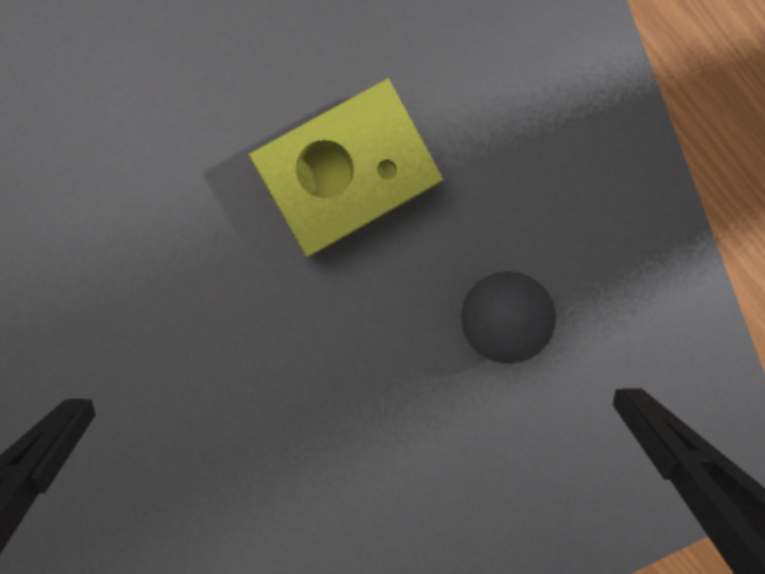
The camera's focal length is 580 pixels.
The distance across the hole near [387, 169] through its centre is 1 cm.
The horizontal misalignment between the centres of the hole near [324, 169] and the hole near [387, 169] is 3 cm.
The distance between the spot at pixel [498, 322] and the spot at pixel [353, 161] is 10 cm.
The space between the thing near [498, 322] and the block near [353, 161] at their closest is 5 cm.
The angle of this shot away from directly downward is 8 deg.
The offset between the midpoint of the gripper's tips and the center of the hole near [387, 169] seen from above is 8 cm.
